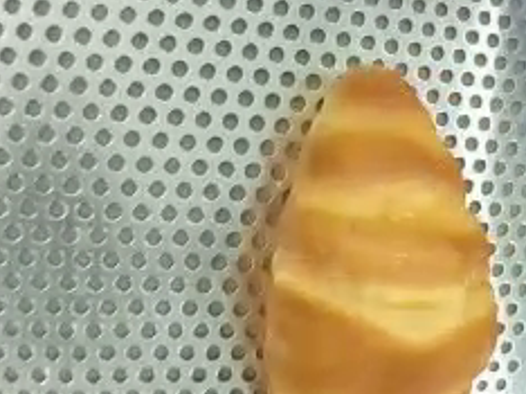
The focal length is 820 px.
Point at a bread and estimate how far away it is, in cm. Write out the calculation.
Position in the image: (381, 314)
Edges: (266, 307), (495, 307)
Span in pixels = 495 - 266 = 229 px
Actual span: about 6.4 cm
Distance from the camera = focal length * actual span / span in pixels = 820 * 6.4 / 229 = 22.9 cm
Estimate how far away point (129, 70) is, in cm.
22.2
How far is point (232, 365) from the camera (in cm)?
24.8
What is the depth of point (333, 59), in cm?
24.3
